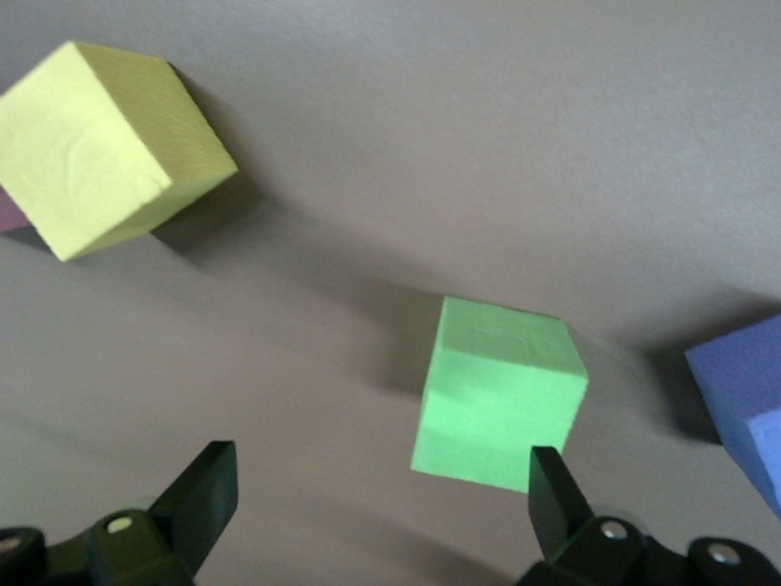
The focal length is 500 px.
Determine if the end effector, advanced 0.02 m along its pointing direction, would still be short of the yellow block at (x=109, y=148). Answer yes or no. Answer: Yes
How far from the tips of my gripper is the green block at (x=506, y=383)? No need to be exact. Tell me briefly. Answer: I'd put it at 0.06 m.
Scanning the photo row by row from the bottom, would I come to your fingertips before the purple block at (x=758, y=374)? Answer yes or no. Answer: Yes.
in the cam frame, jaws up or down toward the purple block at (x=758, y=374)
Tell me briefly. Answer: I'd say up.
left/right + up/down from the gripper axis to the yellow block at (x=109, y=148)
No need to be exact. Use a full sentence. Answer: It's 0.10 m to the left and 0.11 m up in the gripper's frame.
